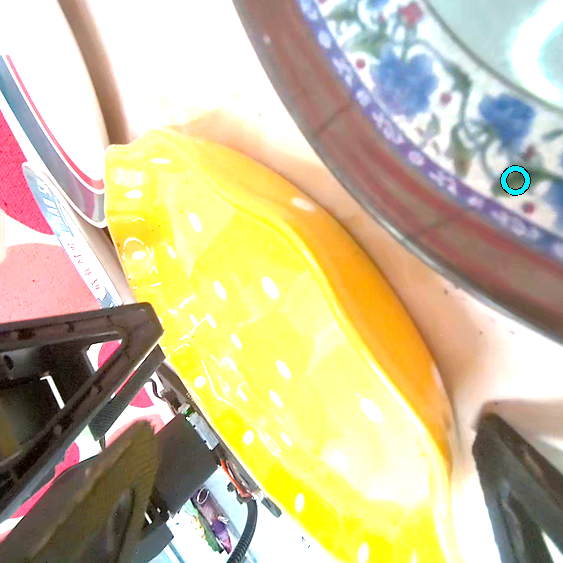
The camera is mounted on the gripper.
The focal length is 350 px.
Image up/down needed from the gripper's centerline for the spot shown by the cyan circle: up
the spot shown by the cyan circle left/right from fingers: right: 3 centimeters
